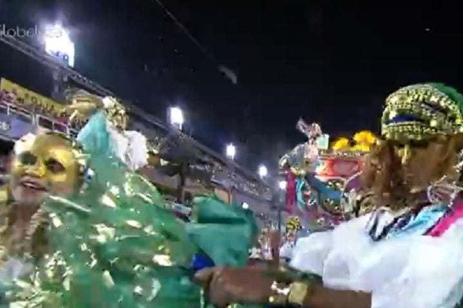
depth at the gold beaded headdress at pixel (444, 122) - 3.1 m
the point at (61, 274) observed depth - 2.8 m
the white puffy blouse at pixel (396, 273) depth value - 2.8 m
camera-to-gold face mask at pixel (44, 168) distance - 3.2 m
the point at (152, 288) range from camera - 2.8 m
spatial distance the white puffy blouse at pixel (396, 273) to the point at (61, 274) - 0.8 m
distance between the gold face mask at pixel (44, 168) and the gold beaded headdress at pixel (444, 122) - 1.0 m
